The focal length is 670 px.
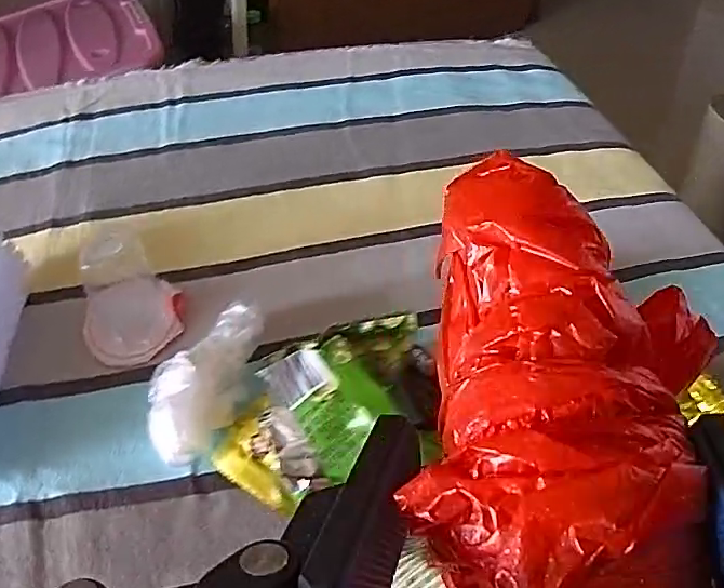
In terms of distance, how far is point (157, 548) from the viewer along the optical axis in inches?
8.08

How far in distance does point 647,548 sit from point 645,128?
4.770 ft

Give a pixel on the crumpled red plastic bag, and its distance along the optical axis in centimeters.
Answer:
[563, 418], 9.6 centimeters

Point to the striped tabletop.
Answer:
(24,579)

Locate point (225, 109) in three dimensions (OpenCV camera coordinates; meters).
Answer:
(-0.088, -0.109, 0.392)

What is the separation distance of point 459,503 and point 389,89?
354mm

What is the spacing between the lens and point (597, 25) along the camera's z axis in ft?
5.77

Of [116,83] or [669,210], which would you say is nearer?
[669,210]

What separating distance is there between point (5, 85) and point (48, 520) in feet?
2.64

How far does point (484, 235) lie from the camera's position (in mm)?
124

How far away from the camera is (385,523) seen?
0.10 m

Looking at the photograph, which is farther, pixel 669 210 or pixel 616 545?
pixel 669 210

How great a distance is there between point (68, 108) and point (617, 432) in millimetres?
405

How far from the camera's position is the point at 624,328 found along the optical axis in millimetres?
112

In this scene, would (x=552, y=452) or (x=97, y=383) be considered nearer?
(x=552, y=452)

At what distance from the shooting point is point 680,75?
1.56 meters

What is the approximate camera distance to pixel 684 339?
121 mm

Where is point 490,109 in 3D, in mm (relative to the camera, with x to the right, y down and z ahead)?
(77, -114, 395)

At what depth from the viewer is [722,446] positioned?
94mm
